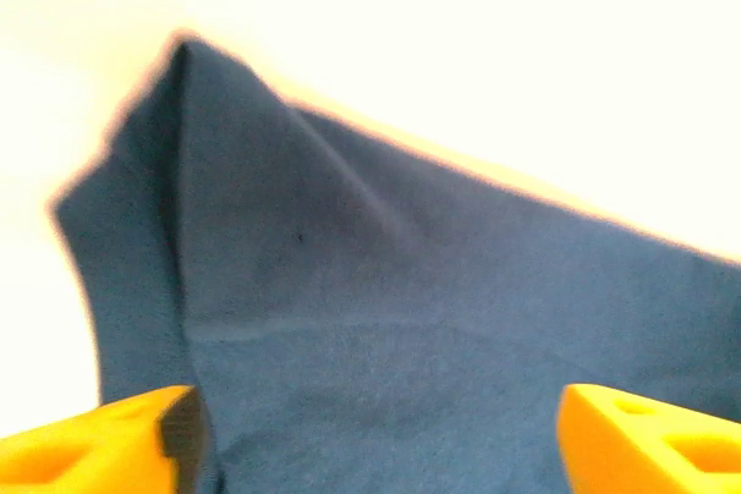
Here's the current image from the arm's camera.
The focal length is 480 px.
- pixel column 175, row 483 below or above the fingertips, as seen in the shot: below
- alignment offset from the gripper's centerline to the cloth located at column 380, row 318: right by 1 mm, then down by 28 mm
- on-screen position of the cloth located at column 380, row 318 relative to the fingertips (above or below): above
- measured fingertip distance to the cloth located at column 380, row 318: 75 mm
